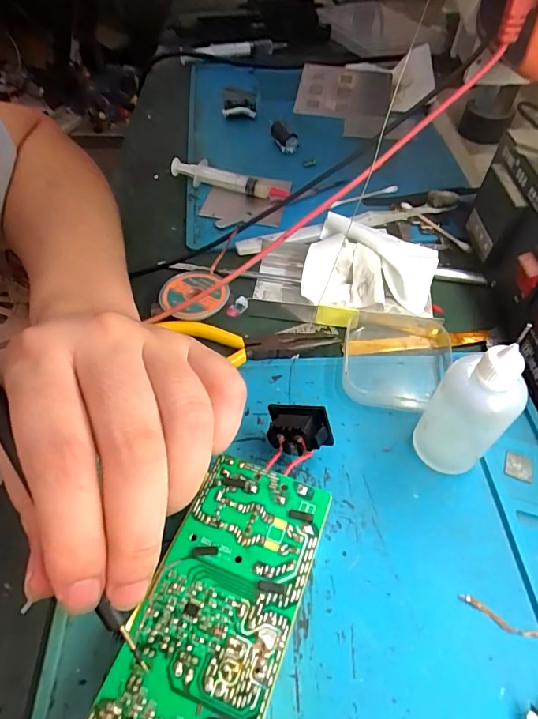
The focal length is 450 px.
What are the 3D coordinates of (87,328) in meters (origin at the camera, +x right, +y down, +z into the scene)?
(-0.063, -0.011, 0.155)

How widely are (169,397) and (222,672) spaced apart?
104 mm

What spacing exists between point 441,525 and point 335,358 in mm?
109

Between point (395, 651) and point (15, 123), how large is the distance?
0.39 meters

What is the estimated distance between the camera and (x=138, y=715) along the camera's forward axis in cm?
15.3

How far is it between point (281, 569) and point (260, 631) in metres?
0.02

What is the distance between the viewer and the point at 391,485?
23.1 centimetres

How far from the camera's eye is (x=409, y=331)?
0.942ft

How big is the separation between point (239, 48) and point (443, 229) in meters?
0.37

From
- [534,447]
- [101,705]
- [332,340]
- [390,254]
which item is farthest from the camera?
[390,254]

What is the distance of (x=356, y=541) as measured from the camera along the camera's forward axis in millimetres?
212

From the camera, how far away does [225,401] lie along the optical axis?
0.16 metres

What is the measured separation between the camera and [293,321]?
299 millimetres

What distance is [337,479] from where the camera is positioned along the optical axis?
23.3 centimetres

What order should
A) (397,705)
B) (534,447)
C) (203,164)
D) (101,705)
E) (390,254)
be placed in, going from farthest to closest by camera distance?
(203,164)
(390,254)
(534,447)
(397,705)
(101,705)

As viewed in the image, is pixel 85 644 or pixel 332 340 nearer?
pixel 85 644

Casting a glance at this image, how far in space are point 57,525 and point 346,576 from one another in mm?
133

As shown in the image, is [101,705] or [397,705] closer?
[101,705]

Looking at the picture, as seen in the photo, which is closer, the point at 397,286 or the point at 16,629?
the point at 16,629

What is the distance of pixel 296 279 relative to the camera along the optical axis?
0.32 metres

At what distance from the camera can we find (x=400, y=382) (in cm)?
26.8

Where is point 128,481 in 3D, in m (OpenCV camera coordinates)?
(-0.040, 0.035, 0.128)

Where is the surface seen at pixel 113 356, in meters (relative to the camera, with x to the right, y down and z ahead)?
(-0.052, -0.001, 0.149)
